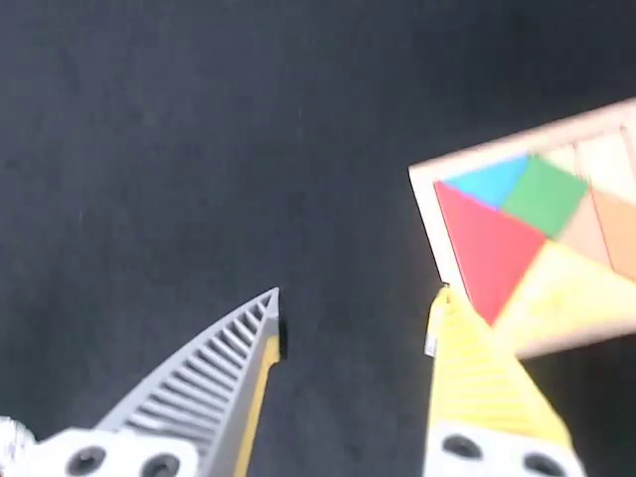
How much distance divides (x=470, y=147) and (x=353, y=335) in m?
0.125

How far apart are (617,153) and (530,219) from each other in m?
0.053

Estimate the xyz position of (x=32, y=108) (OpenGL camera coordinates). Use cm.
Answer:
(-16.7, 7.5, -27.5)

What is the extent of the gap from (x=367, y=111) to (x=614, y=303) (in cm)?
16.8

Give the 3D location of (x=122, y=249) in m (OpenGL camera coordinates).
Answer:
(-0.113, -0.010, -0.278)

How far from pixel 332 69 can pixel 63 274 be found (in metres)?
0.207

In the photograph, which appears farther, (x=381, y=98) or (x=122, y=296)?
(x=122, y=296)

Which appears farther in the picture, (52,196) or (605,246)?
(52,196)

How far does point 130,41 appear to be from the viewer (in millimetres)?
261

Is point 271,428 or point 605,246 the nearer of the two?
point 605,246

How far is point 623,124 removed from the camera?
0.230m

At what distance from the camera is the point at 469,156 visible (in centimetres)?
24.2

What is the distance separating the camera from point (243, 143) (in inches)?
10.22

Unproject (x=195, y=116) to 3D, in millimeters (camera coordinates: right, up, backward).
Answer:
(-65, 67, -261)

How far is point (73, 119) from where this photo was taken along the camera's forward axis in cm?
27.2

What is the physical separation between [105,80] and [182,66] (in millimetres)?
48

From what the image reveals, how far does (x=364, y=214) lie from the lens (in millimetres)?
257

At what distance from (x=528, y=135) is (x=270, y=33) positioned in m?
0.148

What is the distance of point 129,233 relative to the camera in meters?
0.276

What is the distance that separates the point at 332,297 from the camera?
0.871ft

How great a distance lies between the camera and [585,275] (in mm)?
243
